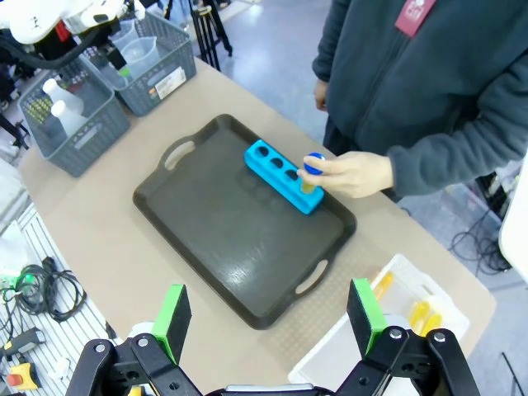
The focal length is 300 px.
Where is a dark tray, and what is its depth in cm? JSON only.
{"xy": [237, 231], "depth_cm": 58.5}
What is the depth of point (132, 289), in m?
0.56
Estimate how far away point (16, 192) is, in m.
1.51
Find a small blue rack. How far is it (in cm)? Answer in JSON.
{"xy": [262, 158], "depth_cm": 57.3}
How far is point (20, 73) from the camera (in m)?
1.90
